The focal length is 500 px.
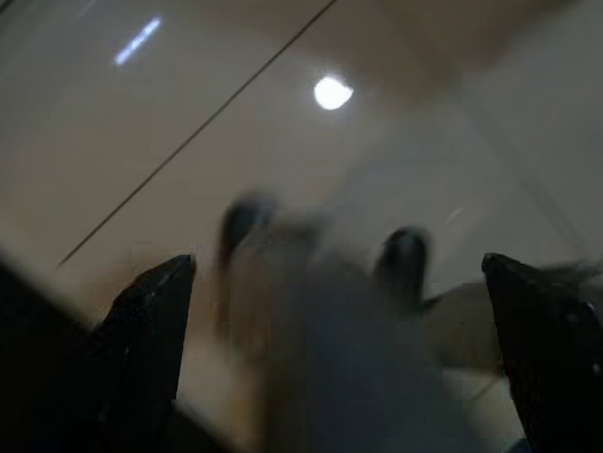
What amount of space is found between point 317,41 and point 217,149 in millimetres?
179

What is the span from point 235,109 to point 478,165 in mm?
320

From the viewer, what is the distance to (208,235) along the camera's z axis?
23.60 inches

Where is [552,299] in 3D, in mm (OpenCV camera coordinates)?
(44, 13, 85)

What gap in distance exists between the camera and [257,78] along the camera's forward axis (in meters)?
0.592

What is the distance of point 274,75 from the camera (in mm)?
595

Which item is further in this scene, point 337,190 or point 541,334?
point 337,190

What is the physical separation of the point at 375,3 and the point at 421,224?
281mm

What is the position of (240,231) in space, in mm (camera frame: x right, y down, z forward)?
(-73, 6, 599)

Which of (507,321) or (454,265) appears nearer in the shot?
(507,321)

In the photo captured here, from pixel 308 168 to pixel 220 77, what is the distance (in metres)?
0.150

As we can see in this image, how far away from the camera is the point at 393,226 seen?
2.050 ft

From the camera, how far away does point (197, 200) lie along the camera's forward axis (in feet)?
1.943

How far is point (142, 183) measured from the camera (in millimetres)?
587

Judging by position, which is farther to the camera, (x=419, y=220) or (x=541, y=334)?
(x=419, y=220)

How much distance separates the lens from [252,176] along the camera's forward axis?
0.599m

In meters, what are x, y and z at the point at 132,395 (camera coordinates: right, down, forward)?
(-0.026, 0.026, 0.075)

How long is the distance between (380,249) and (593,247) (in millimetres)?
313

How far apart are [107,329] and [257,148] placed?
20.87 inches

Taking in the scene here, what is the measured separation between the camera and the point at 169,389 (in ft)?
0.300

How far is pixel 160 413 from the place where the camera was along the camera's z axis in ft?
0.281
